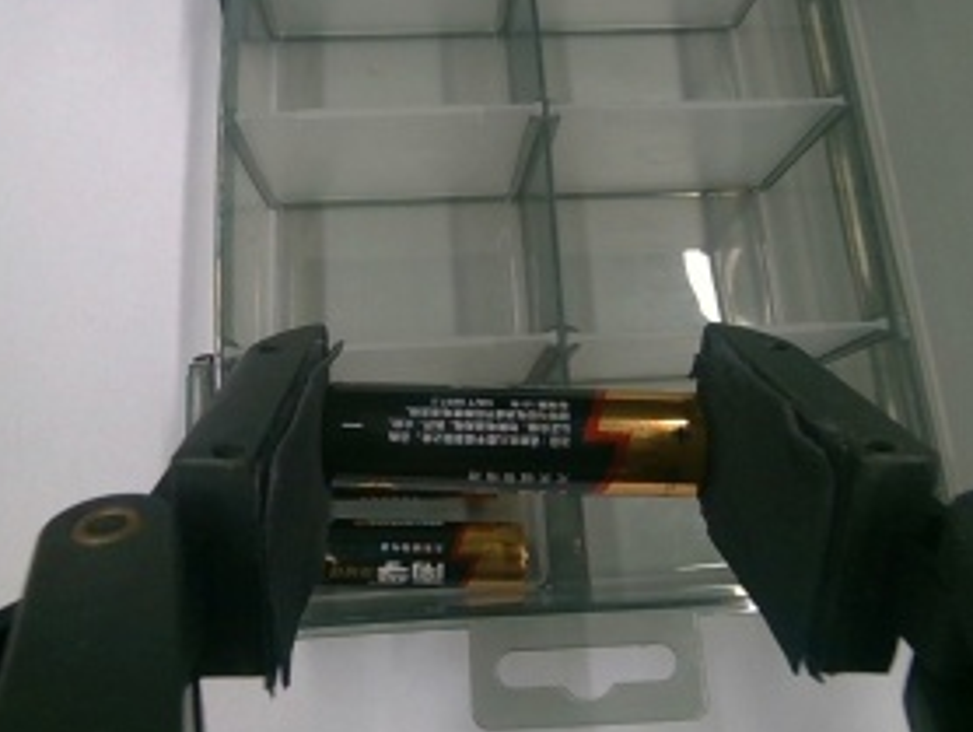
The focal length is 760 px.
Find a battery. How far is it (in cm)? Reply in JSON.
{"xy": [512, 436], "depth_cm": 8.4}
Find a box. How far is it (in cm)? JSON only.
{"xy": [547, 229], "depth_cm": 15.6}
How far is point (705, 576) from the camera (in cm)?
17.2
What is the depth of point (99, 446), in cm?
17.6
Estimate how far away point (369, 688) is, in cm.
16.5
